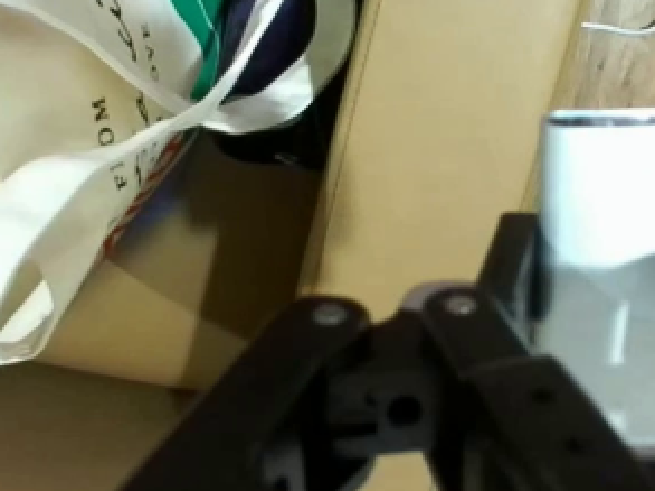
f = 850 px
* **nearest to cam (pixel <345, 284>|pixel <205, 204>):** Pixel <345, 284>
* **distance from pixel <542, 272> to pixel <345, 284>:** 27.8 cm
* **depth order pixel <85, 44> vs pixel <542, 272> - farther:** Pixel <85, 44>
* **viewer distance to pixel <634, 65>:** 103.8 cm
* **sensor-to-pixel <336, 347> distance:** 11.6 cm
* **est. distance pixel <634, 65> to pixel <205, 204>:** 63.9 cm
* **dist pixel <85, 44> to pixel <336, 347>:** 23.8 cm
